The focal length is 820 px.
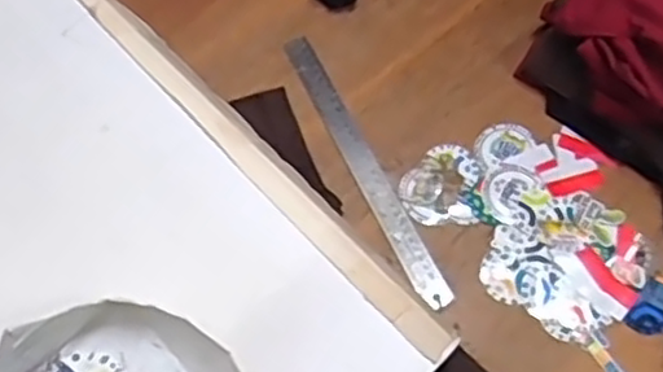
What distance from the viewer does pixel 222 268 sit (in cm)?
61.5

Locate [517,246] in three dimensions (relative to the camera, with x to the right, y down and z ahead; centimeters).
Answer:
(17.7, 5.8, 78.2)

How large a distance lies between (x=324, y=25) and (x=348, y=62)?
2.22 inches

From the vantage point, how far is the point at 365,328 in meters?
0.587

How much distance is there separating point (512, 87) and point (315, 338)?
0.399 m

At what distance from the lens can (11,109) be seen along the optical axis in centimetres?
64.7

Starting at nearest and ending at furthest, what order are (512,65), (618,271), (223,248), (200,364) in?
1. (200,364)
2. (223,248)
3. (618,271)
4. (512,65)

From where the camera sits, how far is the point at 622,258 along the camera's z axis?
772mm

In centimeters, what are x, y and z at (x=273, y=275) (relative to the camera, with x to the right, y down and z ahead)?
(-4.2, 6.5, 60.8)

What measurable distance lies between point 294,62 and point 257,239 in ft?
0.995

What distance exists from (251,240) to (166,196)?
0.245ft

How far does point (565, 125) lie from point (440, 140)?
0.129 m

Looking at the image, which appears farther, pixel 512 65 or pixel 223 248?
pixel 512 65

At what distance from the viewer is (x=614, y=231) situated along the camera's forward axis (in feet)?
2.574

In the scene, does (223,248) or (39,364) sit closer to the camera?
(39,364)

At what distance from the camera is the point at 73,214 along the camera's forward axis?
629mm

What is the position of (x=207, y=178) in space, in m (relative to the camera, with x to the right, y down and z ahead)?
(-0.093, -0.006, 0.630)

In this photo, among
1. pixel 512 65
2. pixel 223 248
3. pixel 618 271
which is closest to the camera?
pixel 223 248

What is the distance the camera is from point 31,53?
2.191 feet

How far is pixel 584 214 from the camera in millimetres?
791

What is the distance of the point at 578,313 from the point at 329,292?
0.281 meters

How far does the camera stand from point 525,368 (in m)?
0.737
